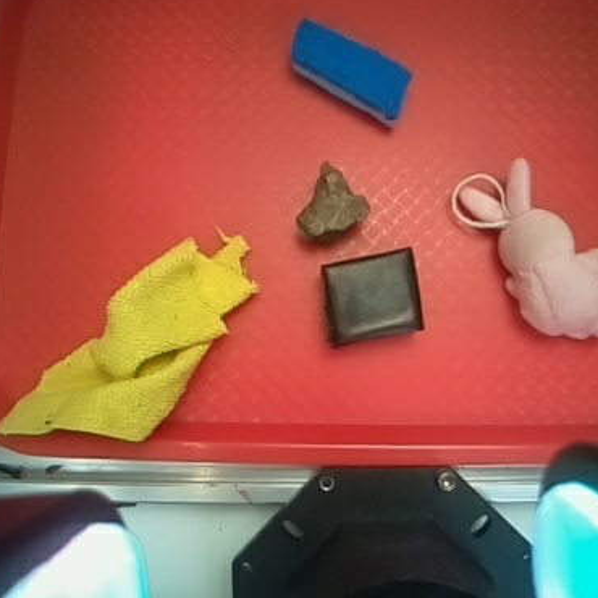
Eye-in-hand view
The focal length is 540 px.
Hey, how wide's the block, in cm? -> About 4.8 centimeters across.
Work out how far the block is from the camera's viewpoint. Use cm. -> Looks like 26.9 centimeters.
